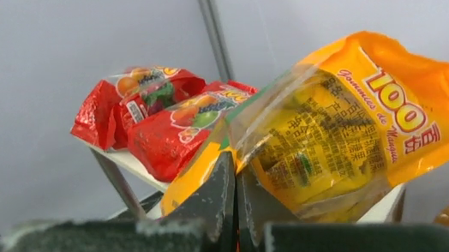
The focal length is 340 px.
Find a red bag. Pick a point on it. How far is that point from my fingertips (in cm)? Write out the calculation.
Where the fingertips would meet: pixel (235, 160), depth ~ 14.9 cm
Red bag: pixel (164, 141), depth ~ 37.9 cm
Ahead = object depth - fingertip depth = 37.9 - 14.9 = 23.0 cm
Right of the fingertips ~ -8.3 cm
Down from the fingertips ~ 0.8 cm
Distance = sqrt(ahead**2 + right**2 + down**2) = sqrt(23.0**2 + (-8.3)**2 + 0.8**2) = 24.5 cm
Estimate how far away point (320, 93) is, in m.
0.14
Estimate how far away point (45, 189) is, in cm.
80.2
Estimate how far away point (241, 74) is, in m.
0.88
